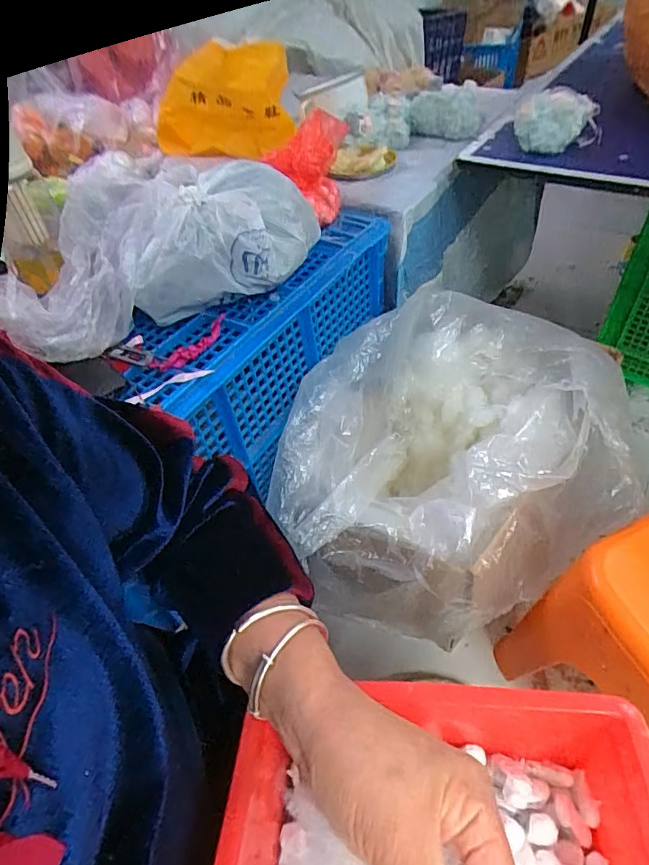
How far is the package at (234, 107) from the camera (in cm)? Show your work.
Edge pixels: (156, 123), (295, 123)
True span ~ 20.8 cm
Span in the image = 295 - 156 = 139 px
Focal length ~ 500 px
Distance = focal length * true span / span in the image = 500 * 20.8 / 139 = 74.8 cm
